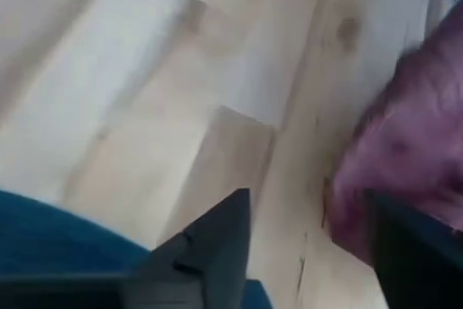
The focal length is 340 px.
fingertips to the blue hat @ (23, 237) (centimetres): 12
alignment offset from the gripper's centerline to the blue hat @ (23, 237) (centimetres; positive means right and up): -11, -3
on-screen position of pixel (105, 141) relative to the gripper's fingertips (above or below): above
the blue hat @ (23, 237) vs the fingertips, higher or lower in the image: lower
